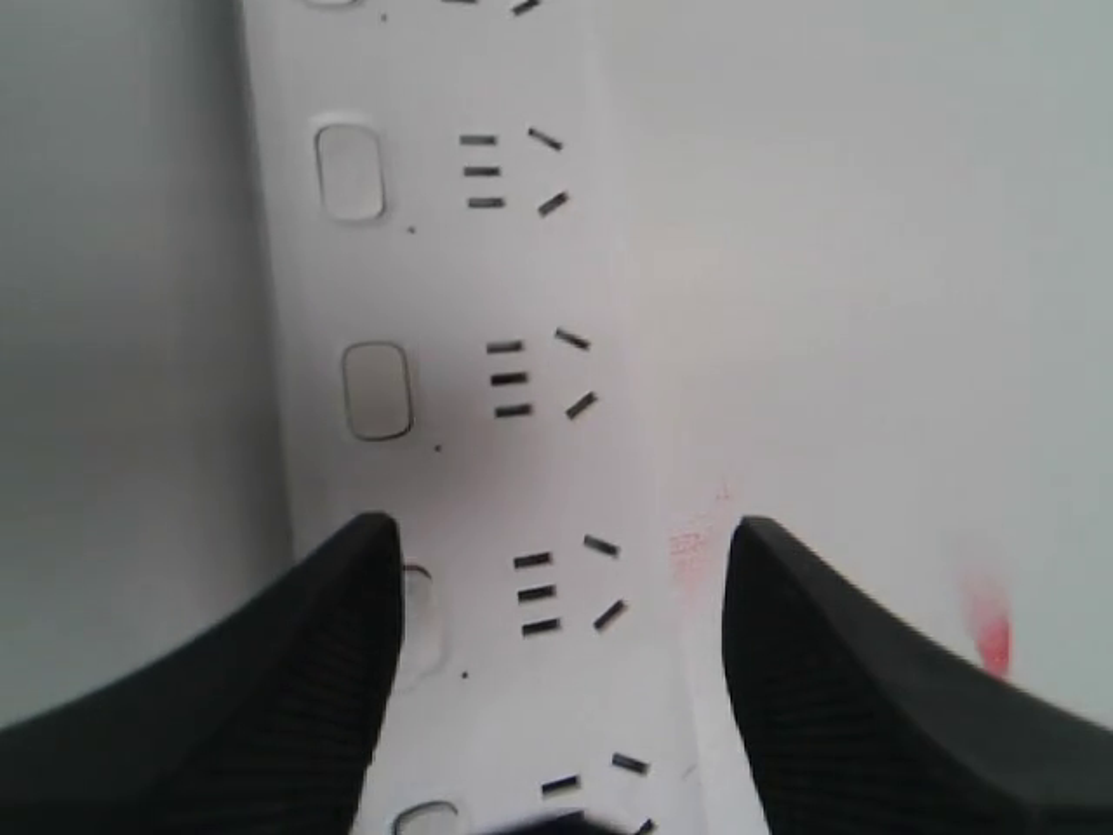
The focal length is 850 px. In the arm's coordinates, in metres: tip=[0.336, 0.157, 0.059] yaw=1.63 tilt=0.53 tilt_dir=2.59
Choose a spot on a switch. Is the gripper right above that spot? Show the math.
Switch: at (376, 373)
Going straight down, the gripper lands at: (487, 578)
Offset right in the picture ≈ -0.021 m
Offset up in the picture ≈ 0.037 m
Picture right, in the arm's axes = (cos(yaw), sin(yaw)) = (cos(1.63), sin(1.63)) = (-0.059, 0.998)
Picture up, in the arm's axes = (-sin(yaw), cos(yaw)) = (-0.998, -0.059)
Move = offset right × picture right + offset up × picture up = -0.021 × (-0.059, 0.998) + 0.037 × (-0.998, -0.059) = (-0.036, -0.023) m
Target = tip + move = (0.336, 0.157) + (-0.036, -0.023) = (0.300, 0.134) m
Length of the move = √((-0.036)² + (-0.023)²) = 0.043 m
Lined up (within 0.02 m)? 0.043 ≥ 0.02, so no
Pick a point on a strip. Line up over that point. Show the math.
Strip: at (619, 607)
Going straight down, the gripper lands at: (487, 578)
Offset right in the picture ≈ 0.028 m
Offset up in the picture ≈ -0.007 m
Picture right, in the arm's axes = (cos(yaw), sin(yaw)) = (cos(1.63), sin(1.63)) = (-0.059, 0.998)
Picture up, in the arm's axes = (-sin(yaw), cos(yaw)) = (-0.998, -0.059)
Move = offset right × picture right + offset up × picture up = 0.028 × (-0.059, 0.998) + (-0.007) × (-0.998, -0.059) = (0.005, 0.028) m
Target = tip + move = (0.336, 0.157) + (0.005, 0.028) = (0.341, 0.185) m
Length of the move = √(0.005² + 0.028²) = 0.028 m
Lined up to begin with (within 0.02 m)? 0.028 ≥ 0.02, so no
